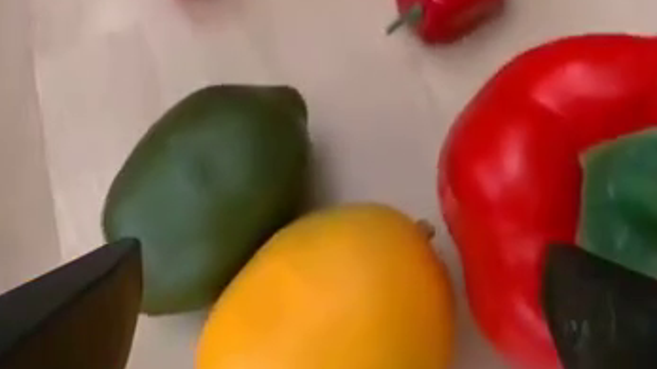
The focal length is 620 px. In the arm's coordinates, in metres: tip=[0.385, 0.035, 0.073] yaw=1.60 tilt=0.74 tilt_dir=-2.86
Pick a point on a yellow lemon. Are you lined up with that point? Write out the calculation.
Yellow lemon: pixel (324, 354)
Spot straight below the gripper: (369, 287)
Error right in the image ≈ -0.011 m
Error up in the image ≈ -0.015 m
Image right, in the arm's axes = (cos(yaw), sin(yaw)) = (cos(1.60), sin(1.60)) = (-0.029, 1.000)
Image up, in the arm's axes = (-sin(yaw), cos(yaw)) = (-1.000, -0.029)
Move = error right × image right + error up × image up = -0.011 × (-0.029, 1.000) + (-0.015) × (-1.000, -0.029) = (0.015, -0.011) m
Goal = tip + move = (0.385, 0.035) + (0.015, -0.011) = (0.400, 0.024) m
Length of the move = √(0.015² + (-0.011)²) = 0.019 m
Lined up (within 0.02 m)? 0.019 < 0.02, so yes
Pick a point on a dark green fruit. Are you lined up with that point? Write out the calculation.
Dark green fruit: pixel (211, 184)
Spot straight below the gripper: (369, 287)
Error right in the image ≈ -0.043 m
Error up in the image ≈ 0.030 m
Image right, in the arm's axes = (cos(yaw), sin(yaw)) = (cos(1.60), sin(1.60)) = (-0.029, 1.000)
Image up, in the arm's axes = (-sin(yaw), cos(yaw)) = (-1.000, -0.029)
Move = error right × image right + error up × image up = -0.043 × (-0.029, 1.000) + 0.030 × (-1.000, -0.029) = (-0.029, -0.044) m
Goal = tip + move = (0.385, 0.035) + (-0.029, -0.044) = (0.356, -0.009) m
Length of the move = √((-0.029)² + (-0.044)²) = 0.053 m
Lined up (within 0.02 m)? 0.053 ≥ 0.02, so no
